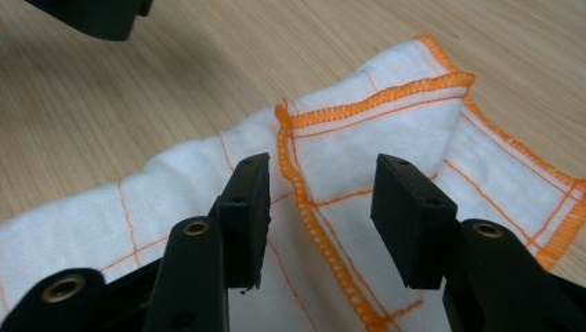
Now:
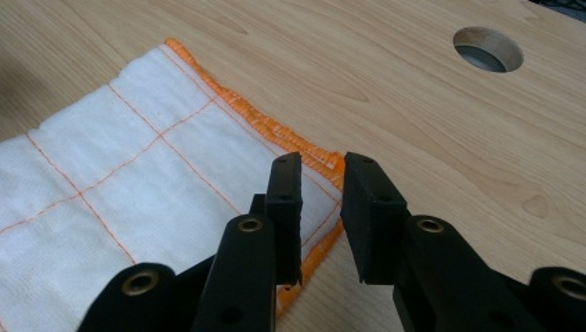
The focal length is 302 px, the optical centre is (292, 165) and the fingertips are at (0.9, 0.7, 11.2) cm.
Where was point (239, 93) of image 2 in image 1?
[471, 97]
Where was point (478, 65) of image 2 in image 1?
out of view
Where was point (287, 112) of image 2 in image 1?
[515, 127]
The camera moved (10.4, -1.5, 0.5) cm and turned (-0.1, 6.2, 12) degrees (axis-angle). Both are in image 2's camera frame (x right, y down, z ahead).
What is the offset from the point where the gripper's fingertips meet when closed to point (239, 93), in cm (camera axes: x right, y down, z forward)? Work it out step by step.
Same point in image 1: (471, 97)
Lens distortion: small
Corrected for the turn = (471, 97) rotated by (0.1, -6.2, -12) degrees = (413, 69)
Disparity in x = 413 - 239 = 174 px
Pixels from centre = 413 - 292 = 121 px
Depth = (focal length * move right - pixels from centre * move ahead) / disparity = (302 * 10.4 - 121 * 0.5) / 174 = (3140.8 - 60.5) / 174 = 3080.3 / 174 = 17.7 cm
Right of the camera = (x - centre x) * depth / focal length = (239 - 292) * 17.7 / 302 = -3.1 cm
Down from the camera = (y - centre y) * depth / focal length = (93 - 165) * 17.7 / 302 = -4.2 cm
From the fingertips = (right, down, depth) - fingertips = (-3.1, -4.2, 17.7) - (0.9, 0.7, 11.2) = (-4.0, -4.9, 6.5) cm
Between the fingers? no
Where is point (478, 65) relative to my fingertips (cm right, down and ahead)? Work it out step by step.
Same point in image 1: out of view, so can't triangulate
Estimated depth: about 22.6 cm
Right of the camera: about 14.1 cm
Down from the camera: about -7.6 cm
From the fingertips = (right, down, depth) - fingertips = (14.1, -7.6, 22.6) - (0.9, 0.7, 11.2) = (13.2, -8.3, 11.4) cm
Between the fingers? no
